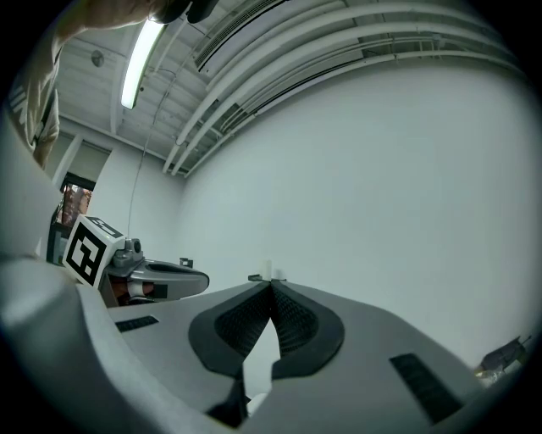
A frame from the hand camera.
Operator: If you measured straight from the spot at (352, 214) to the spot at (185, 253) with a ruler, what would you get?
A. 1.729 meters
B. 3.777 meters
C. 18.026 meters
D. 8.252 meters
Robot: A. 1.729 meters
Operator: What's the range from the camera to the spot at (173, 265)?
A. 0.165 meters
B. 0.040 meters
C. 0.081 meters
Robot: A. 0.165 meters
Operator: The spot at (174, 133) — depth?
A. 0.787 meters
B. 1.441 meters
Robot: B. 1.441 meters
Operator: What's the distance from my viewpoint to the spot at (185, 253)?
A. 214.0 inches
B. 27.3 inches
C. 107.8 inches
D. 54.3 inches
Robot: D. 54.3 inches
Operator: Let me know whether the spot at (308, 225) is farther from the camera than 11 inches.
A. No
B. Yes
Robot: B. Yes
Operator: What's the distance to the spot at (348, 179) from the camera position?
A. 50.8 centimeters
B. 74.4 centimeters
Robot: A. 50.8 centimeters
